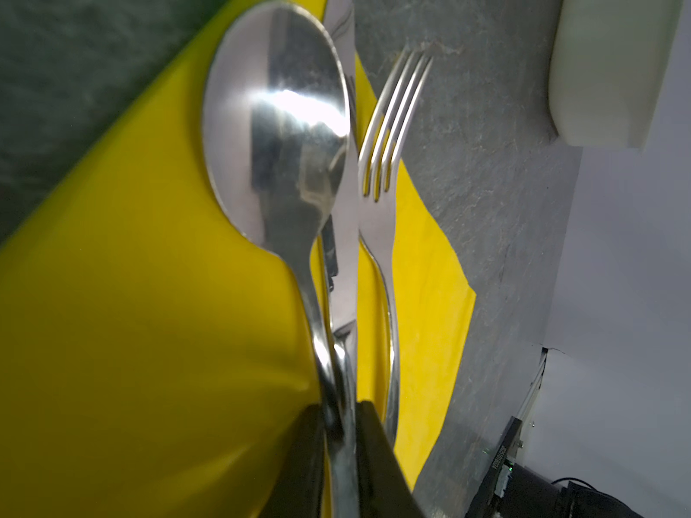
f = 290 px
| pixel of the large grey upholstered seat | not in the image |
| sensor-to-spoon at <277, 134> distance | 0.06 metres |
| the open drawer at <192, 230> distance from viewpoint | not in the image |
